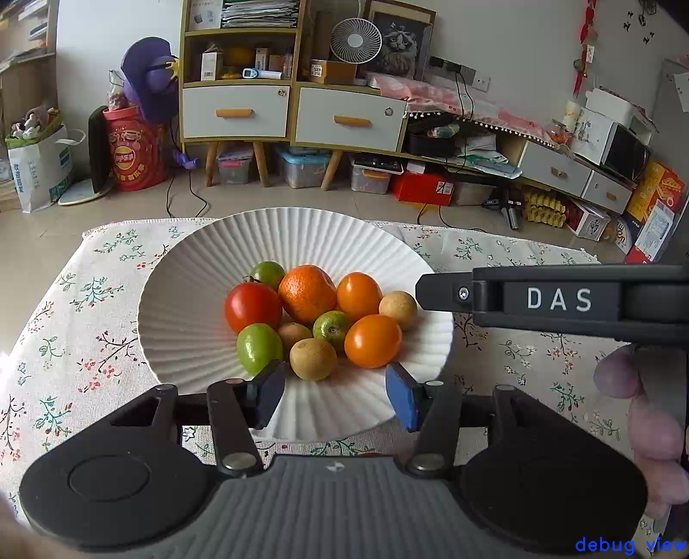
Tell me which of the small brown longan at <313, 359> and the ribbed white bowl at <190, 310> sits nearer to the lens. the small brown longan
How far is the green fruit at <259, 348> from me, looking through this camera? roughly 17.1 centimetres
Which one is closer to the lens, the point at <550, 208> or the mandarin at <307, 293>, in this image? the mandarin at <307, 293>
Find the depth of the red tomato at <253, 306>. roughly 19.4 centimetres
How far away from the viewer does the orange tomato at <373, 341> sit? roughly 17.6 centimetres
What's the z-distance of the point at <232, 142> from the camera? roughly 102.3 centimetres
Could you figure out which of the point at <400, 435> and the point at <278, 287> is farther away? the point at <278, 287>
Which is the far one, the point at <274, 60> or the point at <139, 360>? the point at <274, 60>
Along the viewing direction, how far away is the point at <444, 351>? roughly 18.0 centimetres
